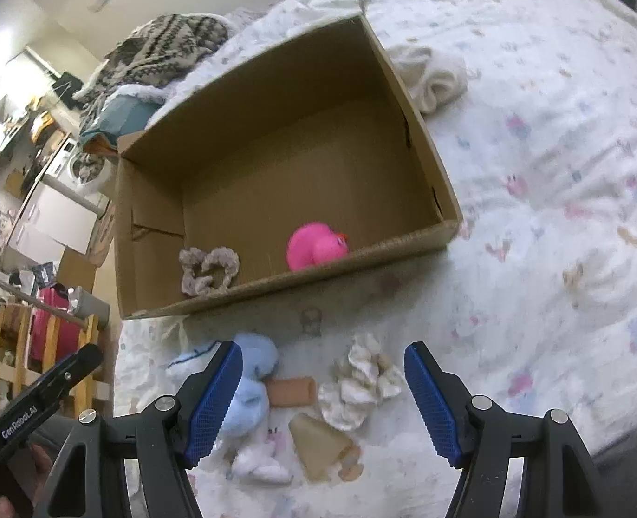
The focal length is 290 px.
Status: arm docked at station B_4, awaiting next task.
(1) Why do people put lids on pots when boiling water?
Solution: A lid keeps the heat in, so the water boils faster.
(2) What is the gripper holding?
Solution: The gripper isn't holding anything.
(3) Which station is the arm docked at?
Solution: The arm is docked at station B_4.
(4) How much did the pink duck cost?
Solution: Can't tell from the photo.
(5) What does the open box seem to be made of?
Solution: It seems to be made of cardboard.
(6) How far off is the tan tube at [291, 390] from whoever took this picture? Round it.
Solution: roughly 20cm
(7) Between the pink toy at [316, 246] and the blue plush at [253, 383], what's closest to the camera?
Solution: the blue plush
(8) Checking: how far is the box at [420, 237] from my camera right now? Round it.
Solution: roughly 14cm
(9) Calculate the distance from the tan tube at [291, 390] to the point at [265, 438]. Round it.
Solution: roughly 5cm
